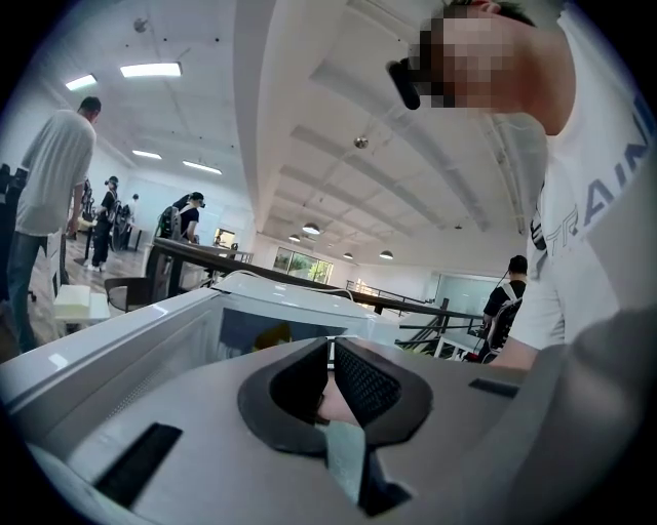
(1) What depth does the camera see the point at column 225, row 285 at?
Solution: 0.282 m
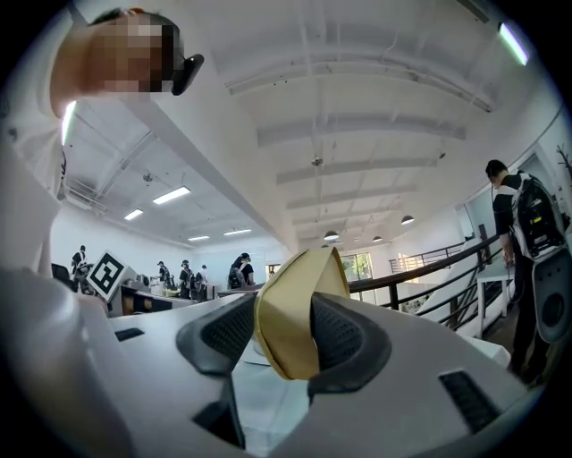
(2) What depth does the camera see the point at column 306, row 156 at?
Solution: 3.148 m
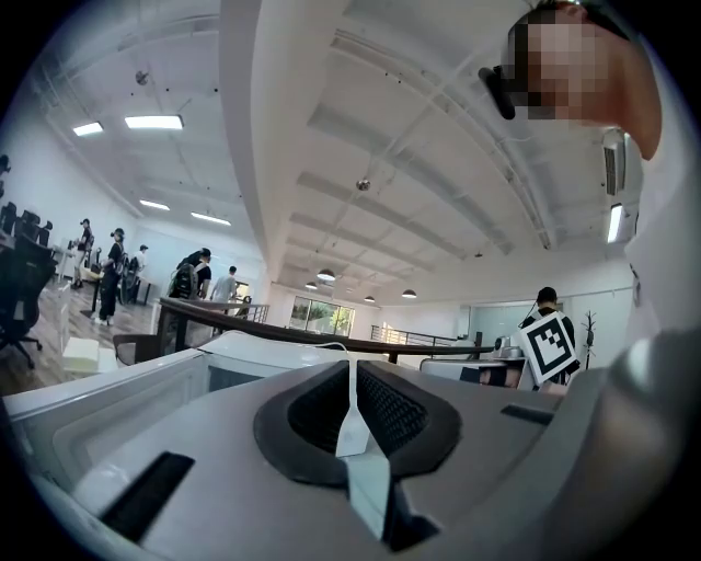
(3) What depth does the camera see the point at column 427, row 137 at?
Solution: 1.827 m
